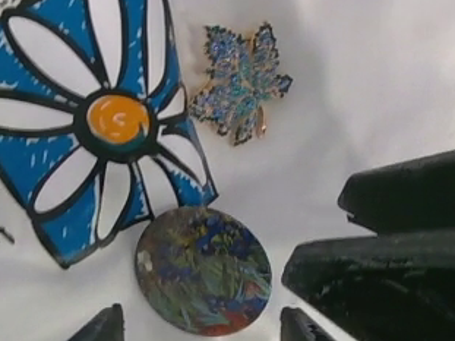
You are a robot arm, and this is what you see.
**Question:** How wide is the dark disc from the gripper's point of view?
Options: 4.3 cm | 7.1 cm
**Answer:** 4.3 cm

**Question:** Could you work out the distance between the dark disc near 204,265 and the glittery maple-leaf pin near 246,78?
Options: 6.4 cm | 14.7 cm | 9.7 cm
**Answer:** 6.4 cm

